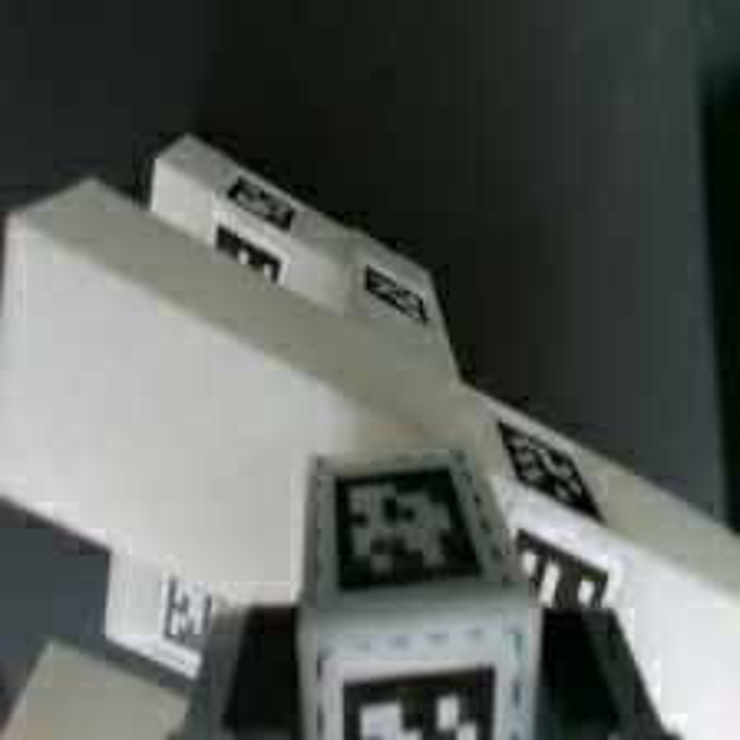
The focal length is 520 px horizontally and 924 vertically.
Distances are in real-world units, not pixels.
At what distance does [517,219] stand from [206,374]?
0.13 metres

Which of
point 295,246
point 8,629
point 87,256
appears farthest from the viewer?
point 8,629

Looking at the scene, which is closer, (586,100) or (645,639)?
(645,639)

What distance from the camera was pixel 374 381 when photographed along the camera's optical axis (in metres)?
0.11

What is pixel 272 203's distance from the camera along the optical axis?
6.79 inches

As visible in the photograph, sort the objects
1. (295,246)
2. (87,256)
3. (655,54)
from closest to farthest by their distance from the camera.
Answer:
(87,256)
(295,246)
(655,54)

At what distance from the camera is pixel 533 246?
193 millimetres

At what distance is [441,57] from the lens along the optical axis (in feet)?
0.59

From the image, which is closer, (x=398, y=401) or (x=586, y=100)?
(x=398, y=401)

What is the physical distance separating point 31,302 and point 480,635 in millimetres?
83

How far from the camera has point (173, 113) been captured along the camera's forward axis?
182 mm

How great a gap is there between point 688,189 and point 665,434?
5.4cm

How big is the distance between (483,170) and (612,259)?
53mm

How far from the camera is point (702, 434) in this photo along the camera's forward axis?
208 millimetres

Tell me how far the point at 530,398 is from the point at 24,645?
216 mm

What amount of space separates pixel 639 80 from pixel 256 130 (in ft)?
0.44

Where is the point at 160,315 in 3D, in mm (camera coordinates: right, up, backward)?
(-39, 5, -94)

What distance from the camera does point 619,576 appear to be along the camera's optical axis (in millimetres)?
103

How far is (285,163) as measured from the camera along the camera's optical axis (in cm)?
18.6

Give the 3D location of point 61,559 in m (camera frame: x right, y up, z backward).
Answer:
(-0.127, -0.045, -0.212)

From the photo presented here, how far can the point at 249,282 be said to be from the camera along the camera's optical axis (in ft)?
0.37

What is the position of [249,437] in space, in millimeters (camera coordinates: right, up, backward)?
(-24, -8, -98)
